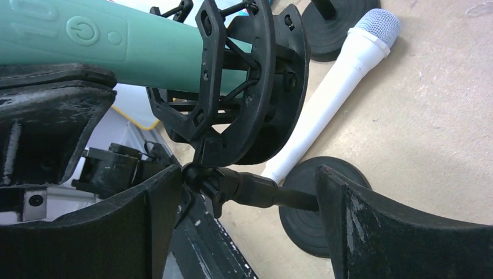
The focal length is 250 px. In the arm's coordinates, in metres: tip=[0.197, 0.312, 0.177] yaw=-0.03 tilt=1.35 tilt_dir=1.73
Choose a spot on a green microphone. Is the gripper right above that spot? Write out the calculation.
Green microphone: at (96, 32)
Spot straight below the gripper: (248, 169)
Offset right in the image ≈ 0.005 m, after correcting for the viewing angle (in raw pixels, the point is left of the landing spot)
Offset up in the image ≈ 0.032 m
Image right, in the arm's axes = (cos(yaw), sin(yaw)) = (cos(-0.03), sin(-0.03)) = (1.000, -0.030)
Image up, in the arm's axes = (-sin(yaw), cos(yaw)) = (0.030, 1.000)
Move = offset right × image right + offset up × image up = 0.005 × (1.000, -0.030) + 0.032 × (0.030, 1.000) = (0.006, 0.032) m
New position = tip + move = (0.197, 0.312) + (0.006, 0.032) = (0.203, 0.344) m
Length of the move = √(0.006² + 0.032²) = 0.033 m
Lined up (within 0.02 m)? 0.033 ≥ 0.02, so no
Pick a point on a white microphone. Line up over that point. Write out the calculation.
White microphone: at (372, 36)
Spot straight below the gripper: (248, 169)
Offset right in the image ≈ 0.060 m
Offset up in the image ≈ 0.152 m
Image right, in the arm's axes = (cos(yaw), sin(yaw)) = (cos(-0.03), sin(-0.03)) = (1.000, -0.030)
Image up, in the arm's axes = (-sin(yaw), cos(yaw)) = (0.030, 1.000)
Move = offset right × image right + offset up × image up = 0.060 × (1.000, -0.030) + 0.152 × (0.030, 1.000) = (0.065, 0.150) m
New position = tip + move = (0.197, 0.312) + (0.065, 0.150) = (0.262, 0.462) m
Length of the move = √(0.065² + 0.150²) = 0.163 m
Lined up already (within 0.02 m)? 0.163 ≥ 0.02, so no
